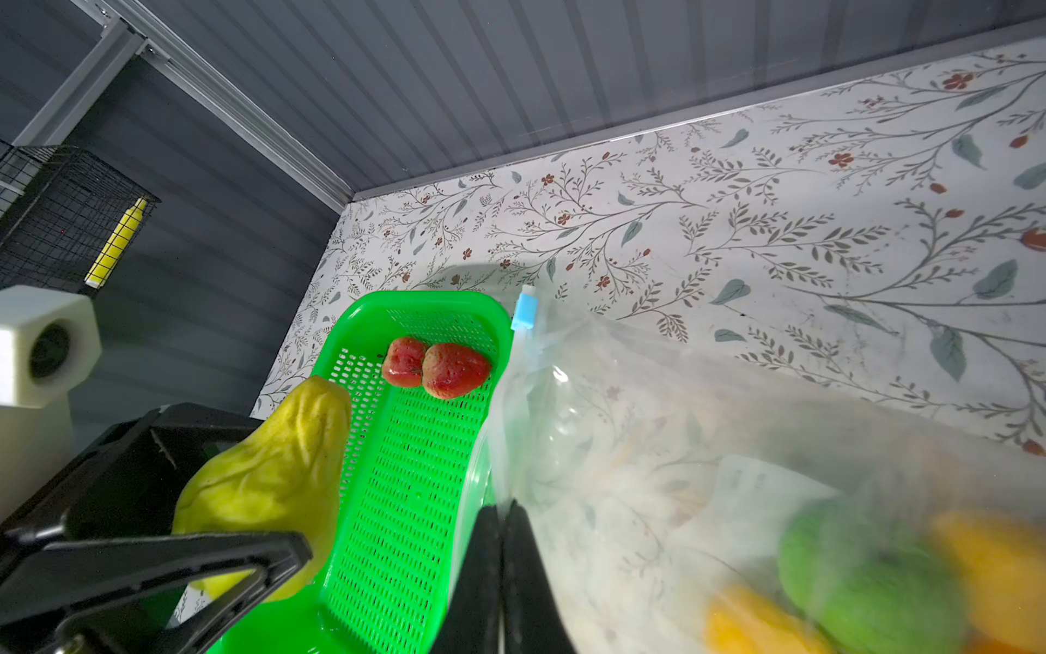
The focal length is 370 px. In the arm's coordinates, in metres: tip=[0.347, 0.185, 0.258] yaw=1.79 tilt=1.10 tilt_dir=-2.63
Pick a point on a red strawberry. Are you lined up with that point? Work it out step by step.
Red strawberry: at (455, 369)
Spot straight below the gripper: (659, 547)
Gap right in the picture ≈ -0.167 m
Gap up in the picture ≈ 0.156 m
Picture right, in the arm's axes = (cos(yaw), sin(yaw)) = (cos(1.79), sin(1.79)) = (-0.217, 0.976)
Picture up, in the arm's axes = (-sin(yaw), cos(yaw)) = (-0.976, -0.217)
Move = gap right × picture right + gap up × picture up = -0.167 × (-0.217, 0.976) + 0.156 × (-0.976, -0.217) = (-0.116, -0.197) m
New position = tip + move = (0.347, 0.185) + (-0.116, -0.197) = (0.231, -0.012) m
Length of the move = √((-0.116)² + (-0.197)²) = 0.229 m
Lined up (within 0.02 m)? 0.229 ≥ 0.02, so no
